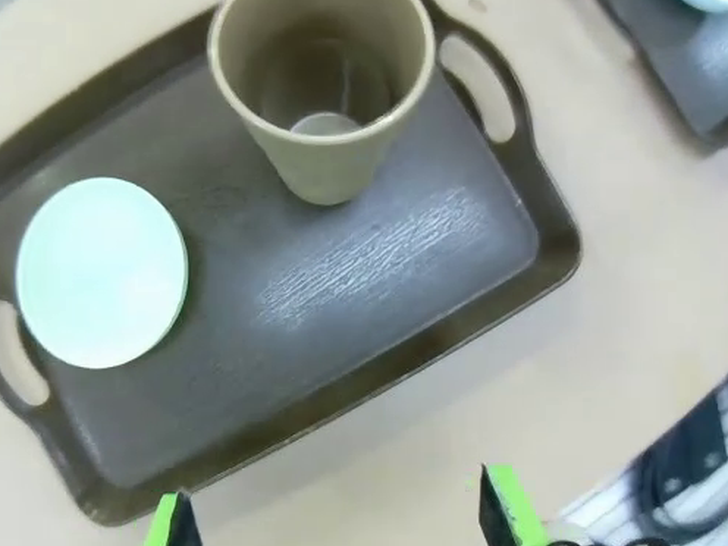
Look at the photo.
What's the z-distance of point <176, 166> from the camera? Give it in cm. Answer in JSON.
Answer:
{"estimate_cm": 33.7}
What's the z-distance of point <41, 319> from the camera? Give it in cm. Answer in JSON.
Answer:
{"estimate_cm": 30.7}
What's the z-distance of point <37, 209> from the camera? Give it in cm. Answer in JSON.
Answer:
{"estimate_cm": 32.0}
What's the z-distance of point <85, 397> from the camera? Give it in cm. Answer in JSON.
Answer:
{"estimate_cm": 31.7}
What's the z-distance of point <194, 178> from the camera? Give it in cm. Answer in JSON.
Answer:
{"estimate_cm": 33.9}
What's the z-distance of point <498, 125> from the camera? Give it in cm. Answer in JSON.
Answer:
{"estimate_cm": 38.4}
